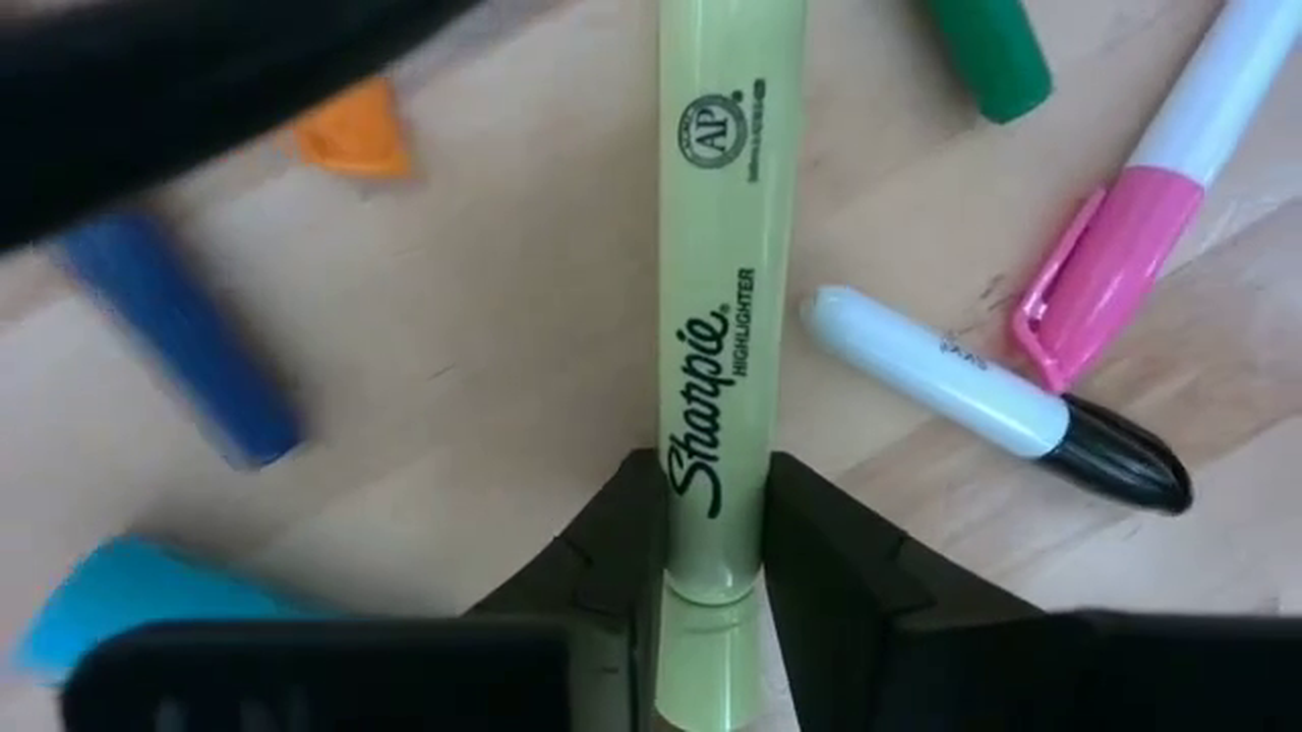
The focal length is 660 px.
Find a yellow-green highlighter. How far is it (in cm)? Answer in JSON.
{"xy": [717, 306], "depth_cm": 8.5}
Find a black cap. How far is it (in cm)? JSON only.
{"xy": [1117, 454], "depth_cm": 11.6}
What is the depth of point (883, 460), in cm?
11.8
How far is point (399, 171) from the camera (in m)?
0.087
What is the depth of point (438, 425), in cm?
10.1
